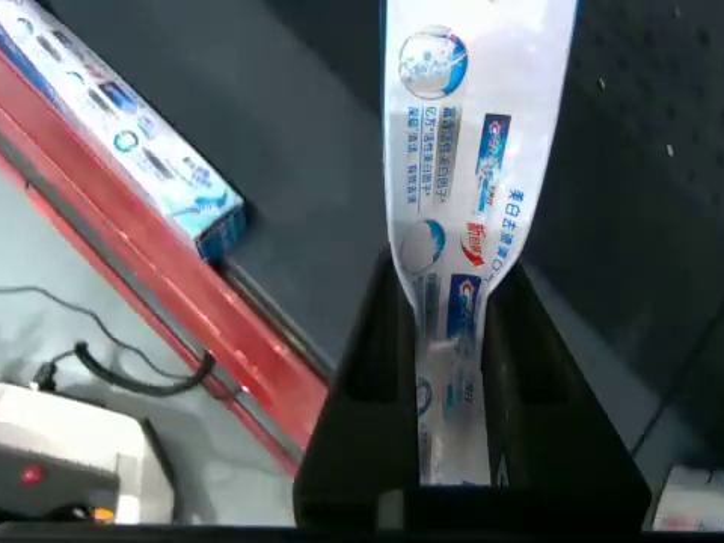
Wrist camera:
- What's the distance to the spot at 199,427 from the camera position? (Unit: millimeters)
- approx. 1051 mm
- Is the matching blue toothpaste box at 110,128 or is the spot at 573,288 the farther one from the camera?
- the spot at 573,288
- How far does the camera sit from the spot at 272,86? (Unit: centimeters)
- approx. 32.4 cm
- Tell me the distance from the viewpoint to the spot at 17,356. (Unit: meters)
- approx. 1.025 m
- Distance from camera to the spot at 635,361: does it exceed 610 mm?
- no
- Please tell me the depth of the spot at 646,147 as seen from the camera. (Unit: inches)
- approx. 13.9 in
